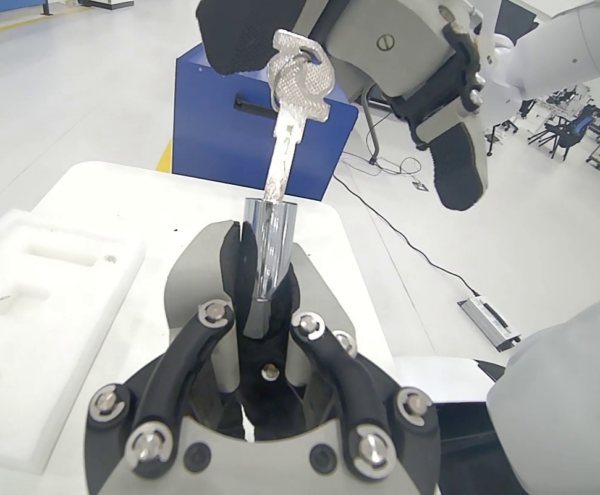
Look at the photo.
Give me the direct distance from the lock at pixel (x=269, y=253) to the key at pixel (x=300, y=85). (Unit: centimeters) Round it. 6
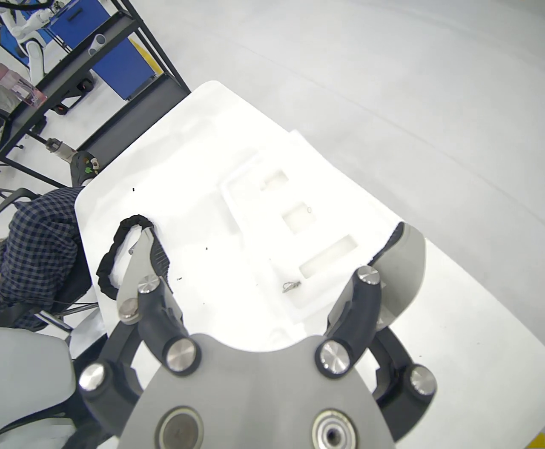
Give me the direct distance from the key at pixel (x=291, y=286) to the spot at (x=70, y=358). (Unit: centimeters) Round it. 53
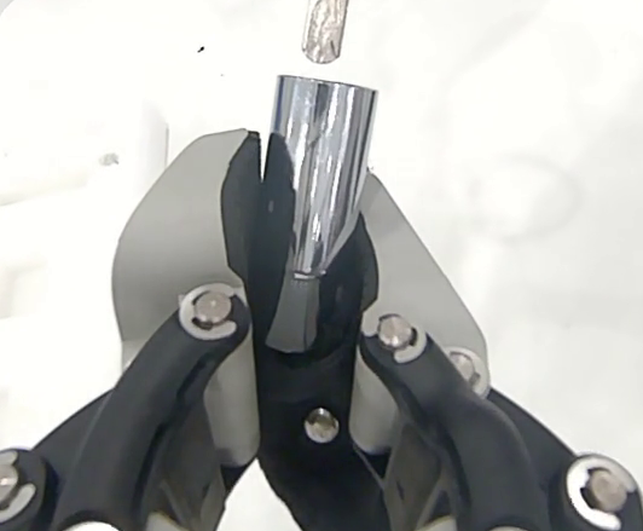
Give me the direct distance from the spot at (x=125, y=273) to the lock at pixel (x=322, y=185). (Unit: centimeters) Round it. 4
